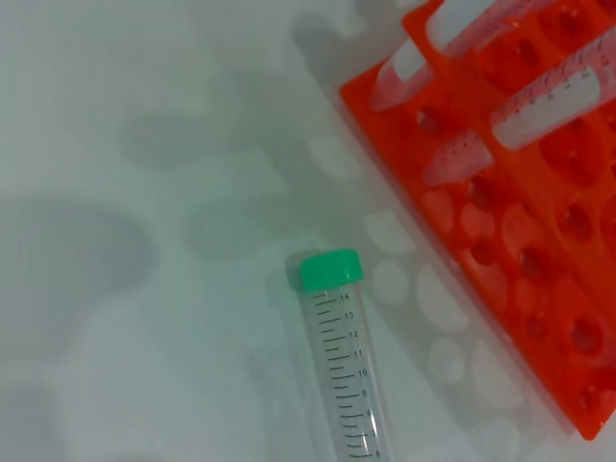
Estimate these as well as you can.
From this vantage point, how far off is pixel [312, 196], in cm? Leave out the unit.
21.3

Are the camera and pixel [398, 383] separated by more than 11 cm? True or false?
true

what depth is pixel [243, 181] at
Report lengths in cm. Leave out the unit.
20.4

